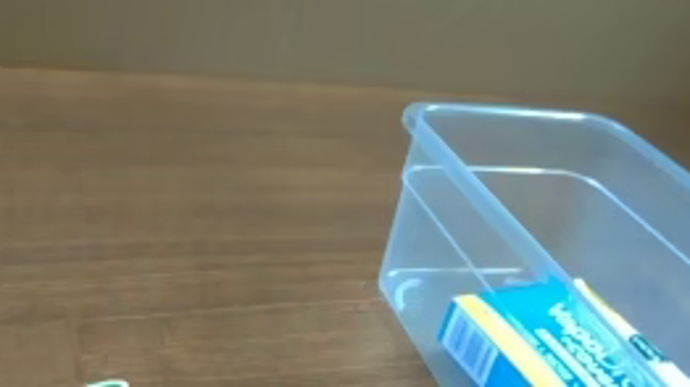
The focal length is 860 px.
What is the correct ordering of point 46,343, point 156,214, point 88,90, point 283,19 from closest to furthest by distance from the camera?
point 46,343 < point 156,214 < point 88,90 < point 283,19

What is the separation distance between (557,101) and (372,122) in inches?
8.56

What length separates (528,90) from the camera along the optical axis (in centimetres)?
76.6

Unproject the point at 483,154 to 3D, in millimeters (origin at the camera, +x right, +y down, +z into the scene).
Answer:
(68, -20, 442)

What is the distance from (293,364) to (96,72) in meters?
0.313

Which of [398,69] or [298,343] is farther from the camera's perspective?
[398,69]

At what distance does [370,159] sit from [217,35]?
0.150 meters

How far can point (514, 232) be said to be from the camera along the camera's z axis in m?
0.330

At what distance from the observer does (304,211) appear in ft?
1.643

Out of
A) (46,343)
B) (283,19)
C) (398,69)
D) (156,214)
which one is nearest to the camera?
(46,343)

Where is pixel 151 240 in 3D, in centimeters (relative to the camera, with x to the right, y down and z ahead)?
(-10.2, 2.5, 43.9)

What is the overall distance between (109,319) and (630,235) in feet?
0.856

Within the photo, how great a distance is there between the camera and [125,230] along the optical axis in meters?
0.440

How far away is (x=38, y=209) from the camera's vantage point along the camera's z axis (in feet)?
1.432

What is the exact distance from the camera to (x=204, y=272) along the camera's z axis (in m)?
0.425

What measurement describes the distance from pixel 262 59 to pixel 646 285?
333 millimetres

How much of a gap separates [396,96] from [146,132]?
232mm

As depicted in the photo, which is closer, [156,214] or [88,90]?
[156,214]

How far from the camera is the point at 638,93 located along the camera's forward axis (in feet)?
2.680

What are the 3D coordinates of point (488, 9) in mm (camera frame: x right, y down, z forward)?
(113, -148, 700)

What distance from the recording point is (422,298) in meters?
0.413

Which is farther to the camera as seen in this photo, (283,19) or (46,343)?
(283,19)

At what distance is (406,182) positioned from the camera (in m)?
0.414
